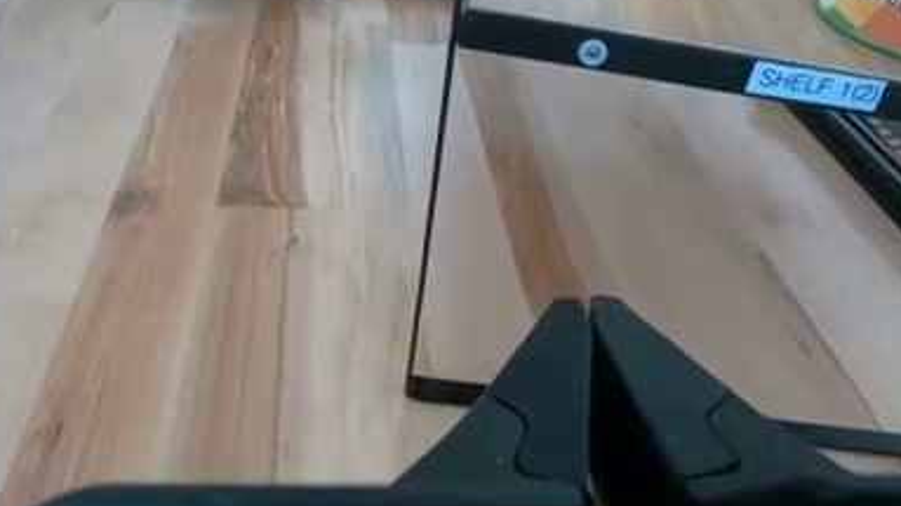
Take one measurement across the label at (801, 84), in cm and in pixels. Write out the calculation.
True span ≈ 3.6 cm
Opposite edges: (750, 77), (880, 97)
Span in pixels = √((880 − 750)² + (97 − 77)²) = 132 px
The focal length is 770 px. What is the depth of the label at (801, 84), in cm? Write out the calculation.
Distance = focal length × true span / span in pixels = 770 × 3.6 / 132 = 21.0 cm
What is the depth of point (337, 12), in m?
0.534
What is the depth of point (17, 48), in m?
0.429
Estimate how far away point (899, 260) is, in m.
0.399
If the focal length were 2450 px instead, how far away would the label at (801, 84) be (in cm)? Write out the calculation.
Distance = focal length × true span / span in pixels = 2450 × 3.6 / 132 = 66.8 cm
